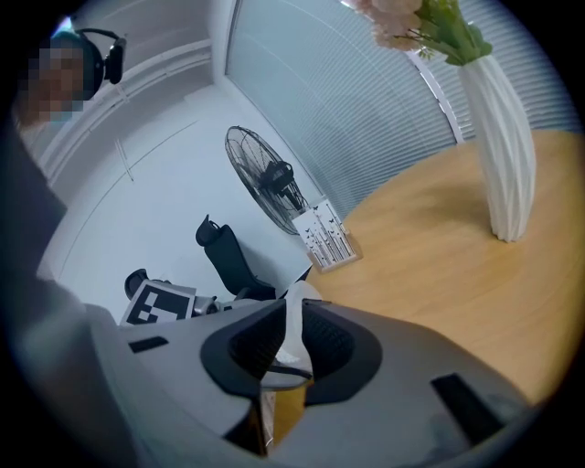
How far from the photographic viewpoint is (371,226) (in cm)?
32.4

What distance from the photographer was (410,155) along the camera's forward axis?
0.519 meters

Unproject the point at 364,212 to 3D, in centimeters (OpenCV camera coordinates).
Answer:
(22.5, -5.5, 40.9)

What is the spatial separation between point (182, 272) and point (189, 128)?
142.7 cm

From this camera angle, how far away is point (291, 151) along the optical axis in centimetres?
120.1

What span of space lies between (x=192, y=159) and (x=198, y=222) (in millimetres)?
611

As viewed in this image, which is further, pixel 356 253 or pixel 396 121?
pixel 396 121

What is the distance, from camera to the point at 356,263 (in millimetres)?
258

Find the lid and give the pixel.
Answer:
(294, 331)

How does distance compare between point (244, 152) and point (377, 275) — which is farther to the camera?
point (244, 152)

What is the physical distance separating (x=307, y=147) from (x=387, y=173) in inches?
25.66

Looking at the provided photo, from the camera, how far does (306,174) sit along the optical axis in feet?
4.125

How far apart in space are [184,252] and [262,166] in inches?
40.74

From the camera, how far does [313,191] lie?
128.7 centimetres

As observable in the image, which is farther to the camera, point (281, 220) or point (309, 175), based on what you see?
point (309, 175)

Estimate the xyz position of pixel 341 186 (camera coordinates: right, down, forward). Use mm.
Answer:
(391, -351, 1066)

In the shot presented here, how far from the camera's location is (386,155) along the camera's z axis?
62.6cm

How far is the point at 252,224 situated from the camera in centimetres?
127.6
